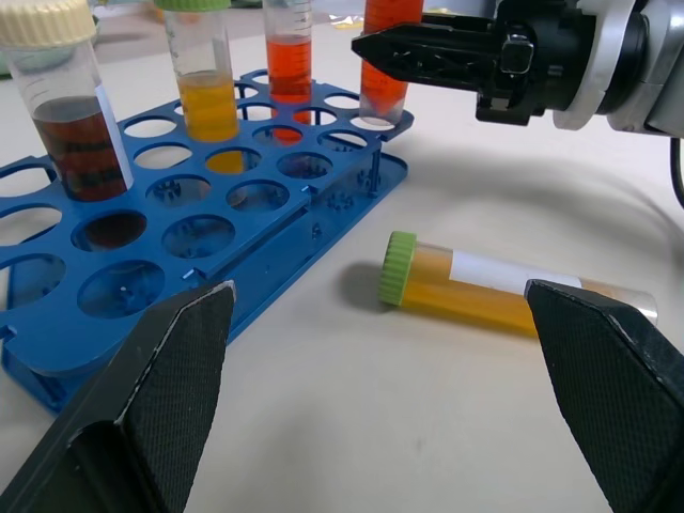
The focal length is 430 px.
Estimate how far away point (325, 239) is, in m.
0.234
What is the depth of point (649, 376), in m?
0.062
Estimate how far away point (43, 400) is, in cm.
15.2
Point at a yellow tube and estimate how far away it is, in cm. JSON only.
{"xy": [473, 289], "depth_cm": 18.8}
